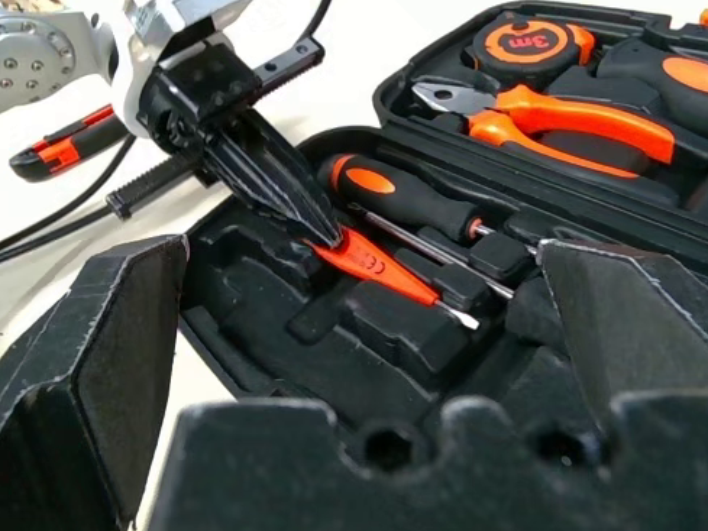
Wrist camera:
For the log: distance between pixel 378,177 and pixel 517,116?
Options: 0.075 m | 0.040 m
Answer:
0.075 m
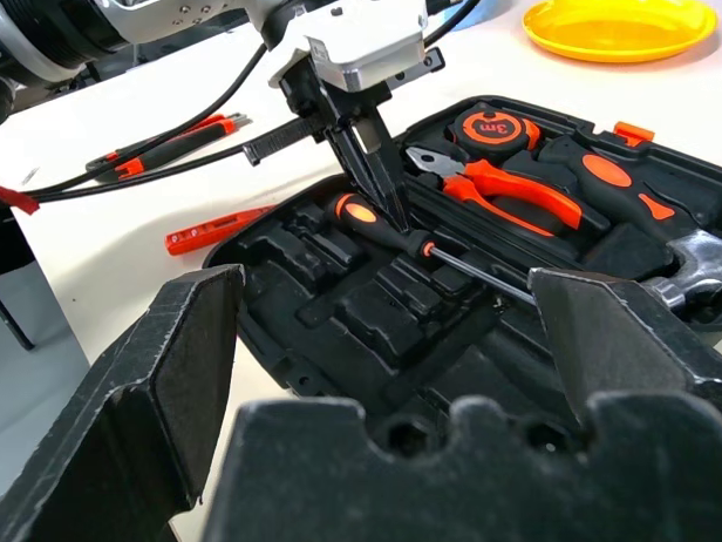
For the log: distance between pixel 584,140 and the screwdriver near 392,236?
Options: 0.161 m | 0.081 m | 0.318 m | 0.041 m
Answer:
0.161 m
